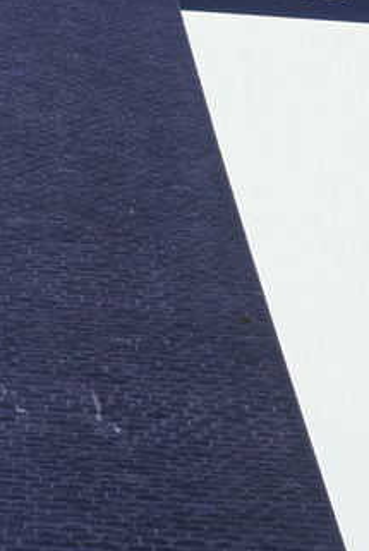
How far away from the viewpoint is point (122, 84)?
996cm

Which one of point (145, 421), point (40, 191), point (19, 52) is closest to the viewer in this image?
point (145, 421)

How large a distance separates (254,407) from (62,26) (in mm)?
4670

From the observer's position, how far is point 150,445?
6.82 metres

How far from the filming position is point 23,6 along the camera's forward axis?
10.8m

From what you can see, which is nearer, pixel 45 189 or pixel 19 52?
pixel 45 189

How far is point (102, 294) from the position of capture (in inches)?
305

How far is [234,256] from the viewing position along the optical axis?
27.2ft

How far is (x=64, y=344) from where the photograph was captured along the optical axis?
7.34 m

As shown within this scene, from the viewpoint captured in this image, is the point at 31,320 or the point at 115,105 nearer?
the point at 31,320

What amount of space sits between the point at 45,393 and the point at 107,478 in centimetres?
71

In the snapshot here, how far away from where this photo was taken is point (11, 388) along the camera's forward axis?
6968 millimetres

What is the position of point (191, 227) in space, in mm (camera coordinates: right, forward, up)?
(45, 8489, 325)

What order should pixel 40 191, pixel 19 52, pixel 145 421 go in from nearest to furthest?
1. pixel 145 421
2. pixel 40 191
3. pixel 19 52

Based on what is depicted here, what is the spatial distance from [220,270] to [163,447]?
5.56 feet

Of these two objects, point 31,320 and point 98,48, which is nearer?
point 31,320

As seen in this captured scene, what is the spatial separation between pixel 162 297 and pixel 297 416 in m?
1.24

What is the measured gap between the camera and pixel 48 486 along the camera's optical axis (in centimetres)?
645

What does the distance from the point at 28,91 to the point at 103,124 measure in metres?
0.69

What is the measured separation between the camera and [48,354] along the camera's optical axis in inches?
286

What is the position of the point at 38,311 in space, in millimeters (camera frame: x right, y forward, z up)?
(-899, 7527, -221)

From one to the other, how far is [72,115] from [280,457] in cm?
366

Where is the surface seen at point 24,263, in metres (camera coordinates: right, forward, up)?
(-1.03, 7.87, 0.08)
